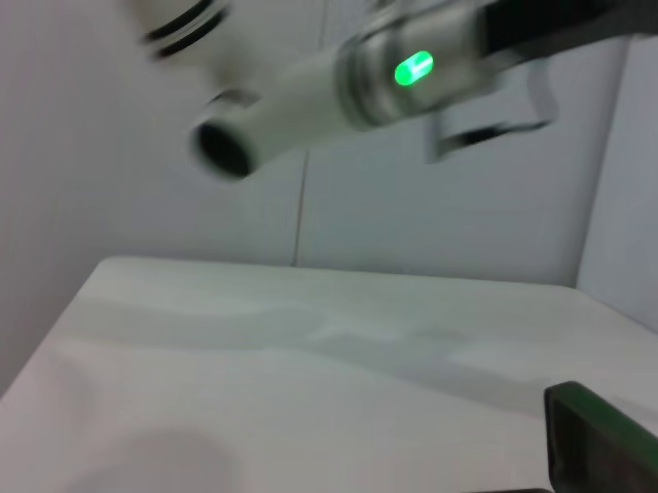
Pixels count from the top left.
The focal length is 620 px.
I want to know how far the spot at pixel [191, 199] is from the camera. approximately 27.6 in
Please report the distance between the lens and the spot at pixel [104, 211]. approximately 27.1 in
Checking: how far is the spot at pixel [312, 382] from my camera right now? approximately 18.1 in
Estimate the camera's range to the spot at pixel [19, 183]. approximately 26.2 in
